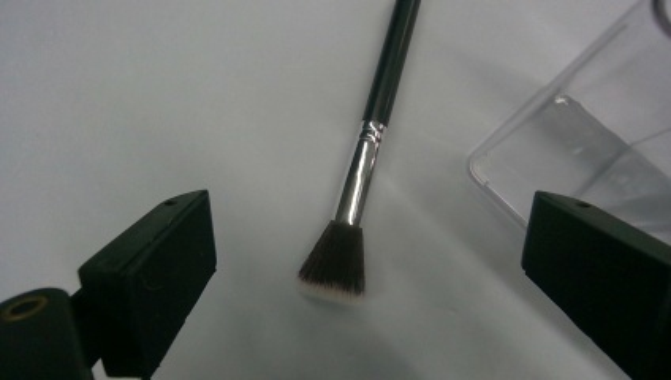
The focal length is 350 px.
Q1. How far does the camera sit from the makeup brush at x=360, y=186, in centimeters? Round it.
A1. ~15 cm.

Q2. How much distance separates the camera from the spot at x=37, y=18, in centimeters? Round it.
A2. ~19 cm.

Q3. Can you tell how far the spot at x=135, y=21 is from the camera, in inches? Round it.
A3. ~7 in.

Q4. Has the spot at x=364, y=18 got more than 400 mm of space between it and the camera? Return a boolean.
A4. False

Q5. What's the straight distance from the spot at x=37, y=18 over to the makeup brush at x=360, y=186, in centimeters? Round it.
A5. ~20 cm.

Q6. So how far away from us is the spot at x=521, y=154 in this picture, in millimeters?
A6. ~151 mm.

